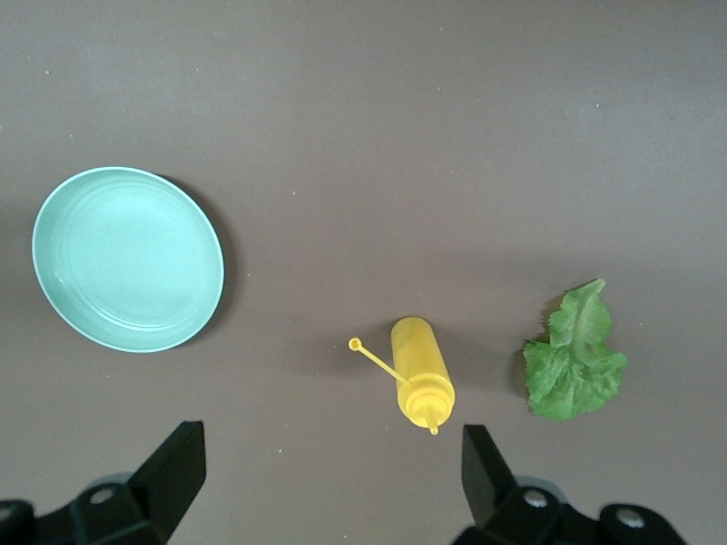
Does the mint-green plate near (127, 254) have a width larger than 49 centimetres? Reply YES or NO.
=> NO
Please report the distance between the lens and the mint-green plate near (127, 254).
=> The mint-green plate near (127, 254) sits about 47.4 centimetres away.
quick check: the yellow squeeze bottle near (425, 388) or the leaf near (574, 374) closer to cam?
=> The yellow squeeze bottle, it seems.
